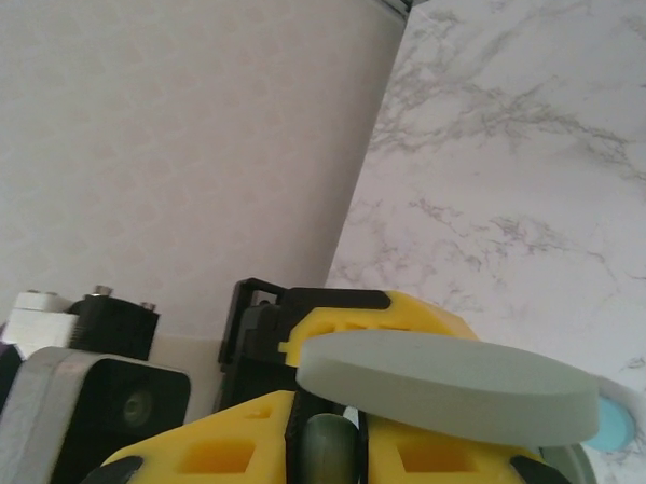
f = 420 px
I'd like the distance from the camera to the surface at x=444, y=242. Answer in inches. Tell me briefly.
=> Estimated at 21.0 in.
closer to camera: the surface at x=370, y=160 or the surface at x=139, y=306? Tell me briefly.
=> The surface at x=139, y=306, by the look of it.
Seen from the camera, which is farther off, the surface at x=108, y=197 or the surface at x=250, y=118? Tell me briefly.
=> That would be the surface at x=250, y=118.
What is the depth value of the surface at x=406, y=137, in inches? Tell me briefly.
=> About 25.3 in.
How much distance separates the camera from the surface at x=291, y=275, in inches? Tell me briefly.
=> Estimated at 30.0 in.
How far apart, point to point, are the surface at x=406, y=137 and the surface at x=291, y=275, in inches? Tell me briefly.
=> Straight line: 12.2 in.
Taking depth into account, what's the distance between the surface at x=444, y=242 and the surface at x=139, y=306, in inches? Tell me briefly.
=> The distance is about 18.1 in.
